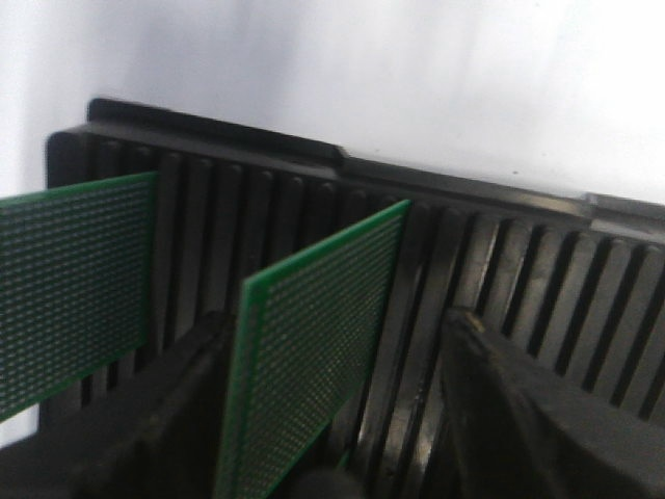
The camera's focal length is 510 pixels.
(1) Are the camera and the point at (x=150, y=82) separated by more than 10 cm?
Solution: yes
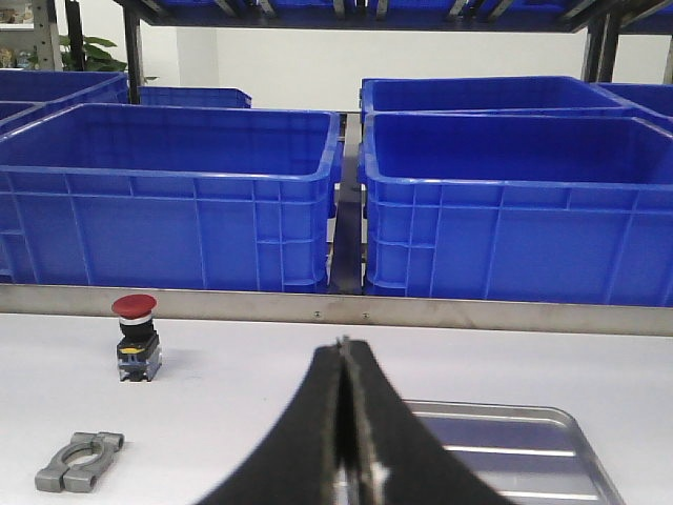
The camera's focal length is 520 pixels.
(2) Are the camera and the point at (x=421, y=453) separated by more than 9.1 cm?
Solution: no
